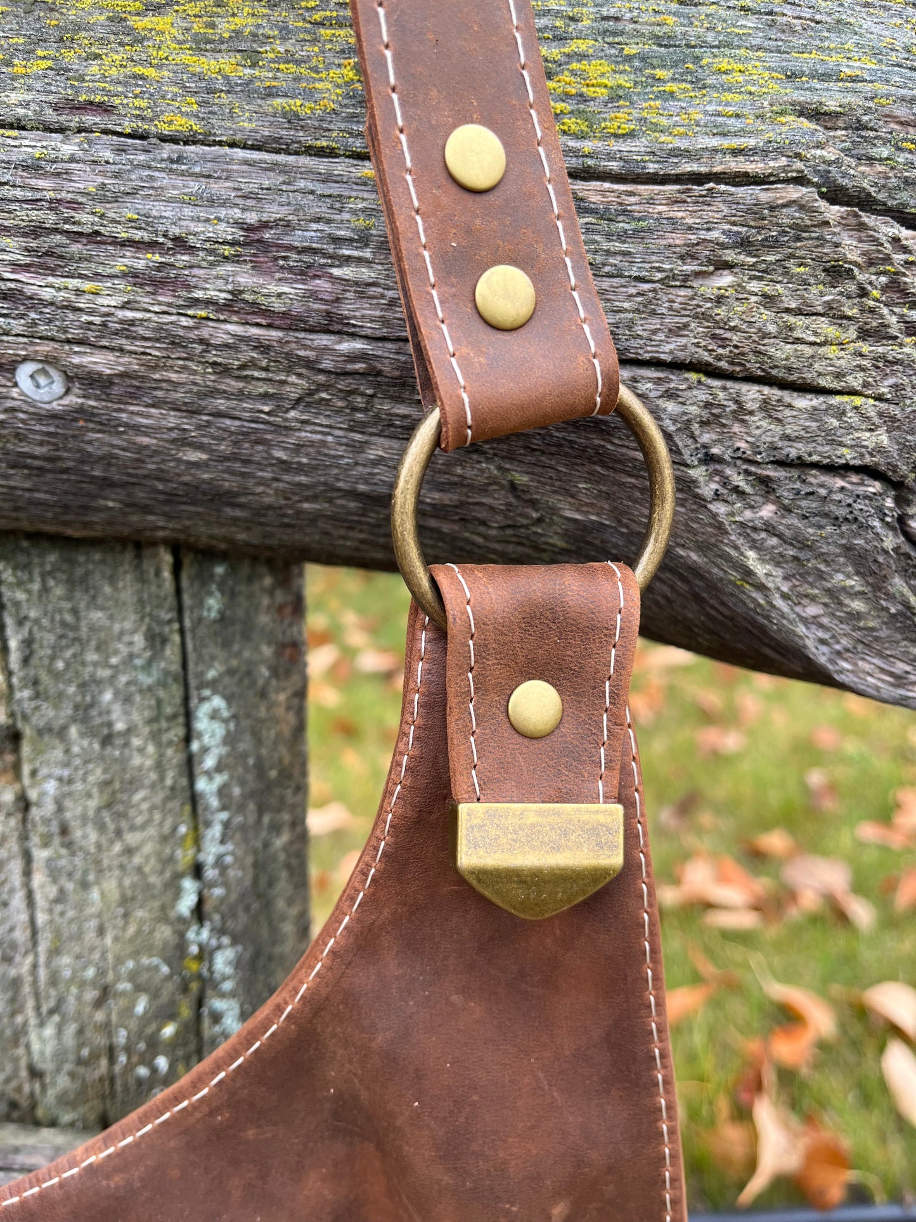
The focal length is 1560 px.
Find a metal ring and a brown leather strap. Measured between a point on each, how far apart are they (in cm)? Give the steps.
Metal ring: pixel (423, 460), depth ≈ 25.7 cm
Brown leather strap: pixel (545, 648), depth ≈ 26.0 cm
Difference in the image plane ≈ 3.7 cm
Depth difference = 26.0 − 25.7 = 0.3 cm
Total distance = √(difference in the image plane² + depth difference²) = √(3.7² + 0.3²) = 3.7 cm
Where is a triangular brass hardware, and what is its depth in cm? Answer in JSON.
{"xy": [537, 852], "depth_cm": 25.5}
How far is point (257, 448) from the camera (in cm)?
28.5
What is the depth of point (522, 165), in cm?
26.1
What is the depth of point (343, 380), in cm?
27.9
